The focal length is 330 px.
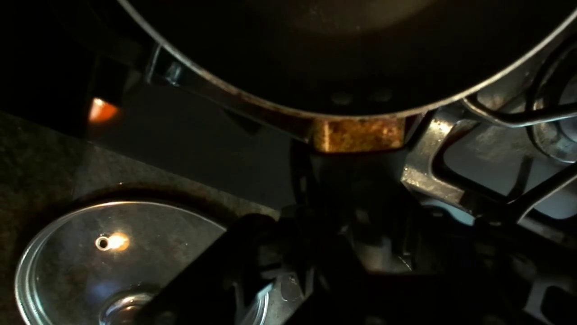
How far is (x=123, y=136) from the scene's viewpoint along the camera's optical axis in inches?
8.81

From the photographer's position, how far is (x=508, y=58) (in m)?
0.134

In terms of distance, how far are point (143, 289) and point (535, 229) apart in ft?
1.010

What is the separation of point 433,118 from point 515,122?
0.042 m

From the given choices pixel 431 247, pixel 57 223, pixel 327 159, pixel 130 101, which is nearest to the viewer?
pixel 431 247

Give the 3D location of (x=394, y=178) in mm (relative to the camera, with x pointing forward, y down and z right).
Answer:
(146, 6, 46)

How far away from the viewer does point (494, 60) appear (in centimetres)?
13.7

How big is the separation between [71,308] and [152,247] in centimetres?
9.5

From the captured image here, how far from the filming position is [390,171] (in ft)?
0.471

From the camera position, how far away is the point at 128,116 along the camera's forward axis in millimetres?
219

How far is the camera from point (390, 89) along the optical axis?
143 millimetres

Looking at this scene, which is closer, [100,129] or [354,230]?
[354,230]

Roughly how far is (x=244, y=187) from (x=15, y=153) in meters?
0.158

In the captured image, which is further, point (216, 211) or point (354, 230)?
point (216, 211)

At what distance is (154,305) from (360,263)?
0.179 feet

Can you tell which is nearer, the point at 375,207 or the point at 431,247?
the point at 431,247

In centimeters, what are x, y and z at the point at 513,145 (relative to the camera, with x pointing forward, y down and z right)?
(25.2, -1.4, 16.9)

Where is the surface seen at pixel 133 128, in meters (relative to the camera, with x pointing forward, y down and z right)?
(0.222, -0.024, -0.106)

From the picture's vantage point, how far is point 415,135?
0.212m

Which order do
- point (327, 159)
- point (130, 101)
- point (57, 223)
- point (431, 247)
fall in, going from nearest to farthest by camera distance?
1. point (431, 247)
2. point (327, 159)
3. point (130, 101)
4. point (57, 223)

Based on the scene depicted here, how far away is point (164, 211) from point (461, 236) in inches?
8.18

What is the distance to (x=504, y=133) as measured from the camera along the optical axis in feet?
0.811

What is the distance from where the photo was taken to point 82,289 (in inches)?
10.69
